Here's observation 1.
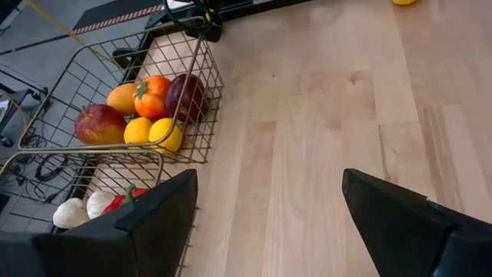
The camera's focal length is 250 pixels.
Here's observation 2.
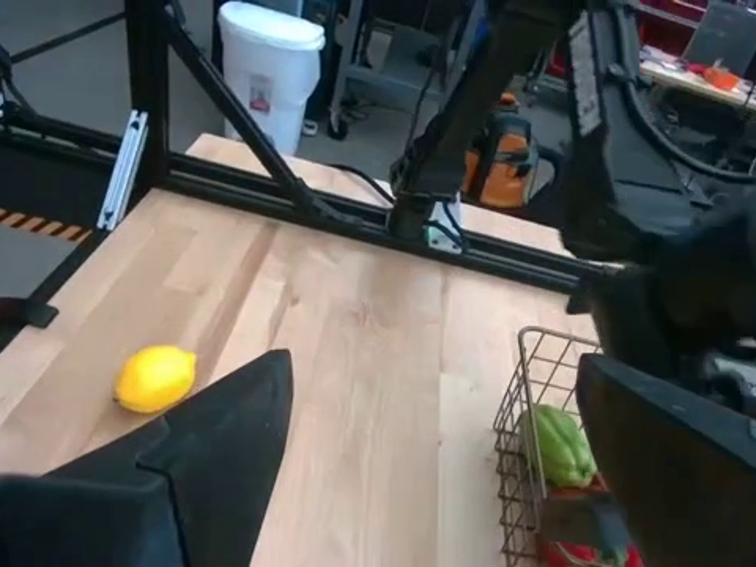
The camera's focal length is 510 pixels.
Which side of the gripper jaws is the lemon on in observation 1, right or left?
Left
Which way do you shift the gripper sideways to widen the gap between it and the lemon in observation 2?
Right
